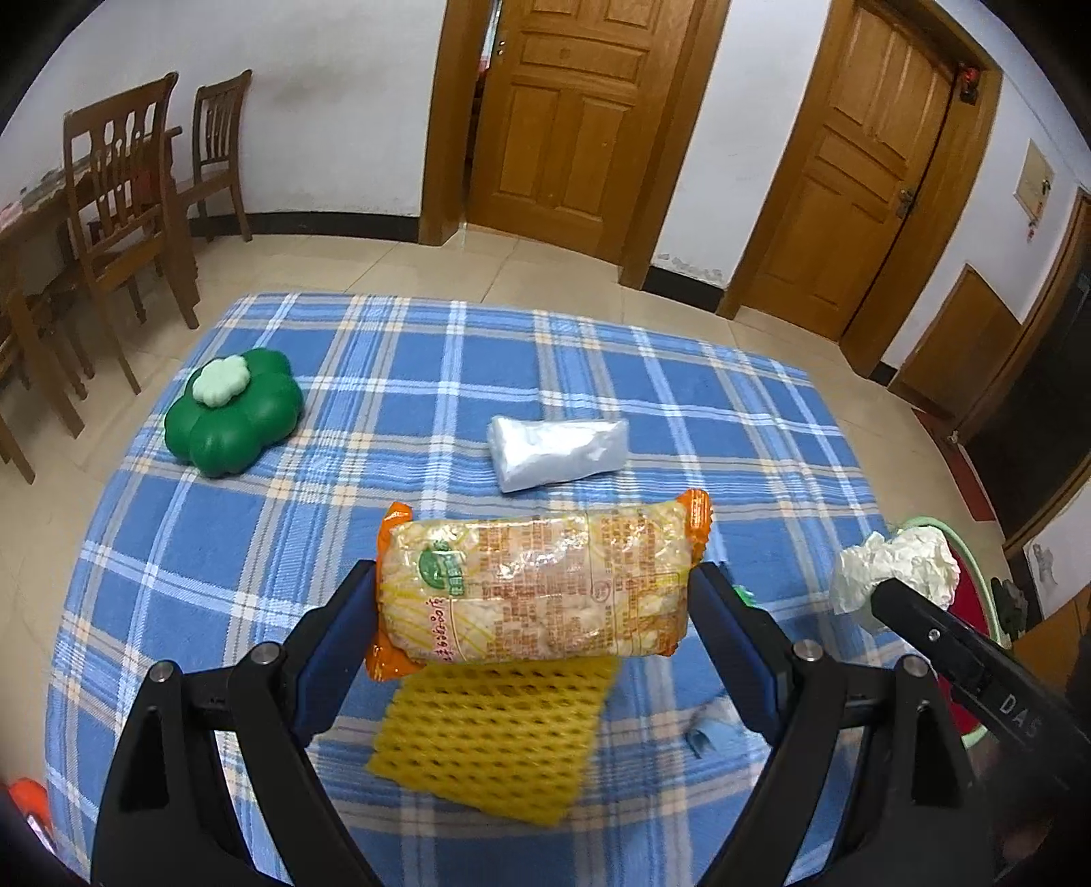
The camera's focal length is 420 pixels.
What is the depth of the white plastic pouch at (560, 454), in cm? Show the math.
Actual size ≈ 7.5 cm
Endpoints: (491, 454), (629, 454)
Apparent size = 629 - 491 = 138 px
Depth = focal length × actual size / apparent size = 420 × 7.5 / 138 = 22.8 cm
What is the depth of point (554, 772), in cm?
12.1
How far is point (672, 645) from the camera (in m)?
0.111
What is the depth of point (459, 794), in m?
0.112
